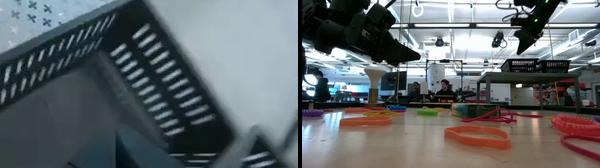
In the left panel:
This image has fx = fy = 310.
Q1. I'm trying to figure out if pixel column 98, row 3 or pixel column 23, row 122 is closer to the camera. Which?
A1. Pixel column 23, row 122

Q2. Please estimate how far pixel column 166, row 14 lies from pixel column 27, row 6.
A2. 157.0 cm

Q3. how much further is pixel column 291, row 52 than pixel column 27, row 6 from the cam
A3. 206.8 cm

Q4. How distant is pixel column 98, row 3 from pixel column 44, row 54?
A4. 8.7 cm

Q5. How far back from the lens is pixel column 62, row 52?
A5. 18.1 cm

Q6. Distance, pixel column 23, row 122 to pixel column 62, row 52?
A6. 5.0 cm

